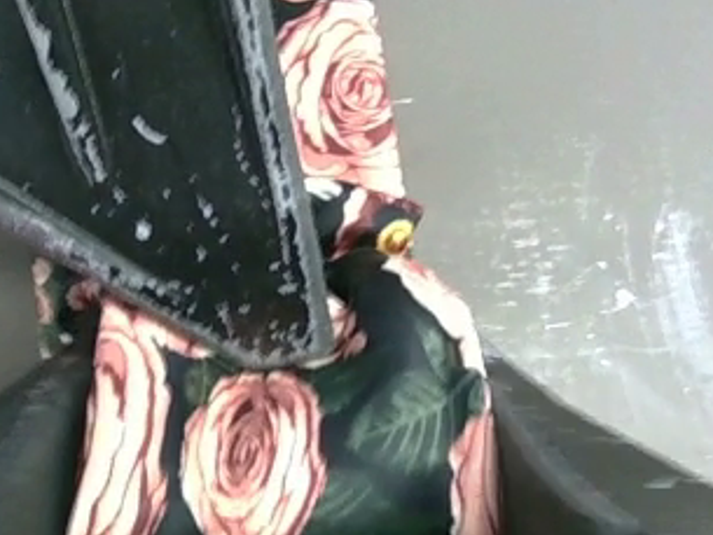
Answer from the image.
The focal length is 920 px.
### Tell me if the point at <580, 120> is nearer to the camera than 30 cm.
yep

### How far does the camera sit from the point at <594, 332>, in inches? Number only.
6.3

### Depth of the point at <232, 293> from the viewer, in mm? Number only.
102

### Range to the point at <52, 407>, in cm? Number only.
10.8

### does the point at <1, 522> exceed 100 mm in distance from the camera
nope

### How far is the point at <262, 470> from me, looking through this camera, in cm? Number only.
10.1

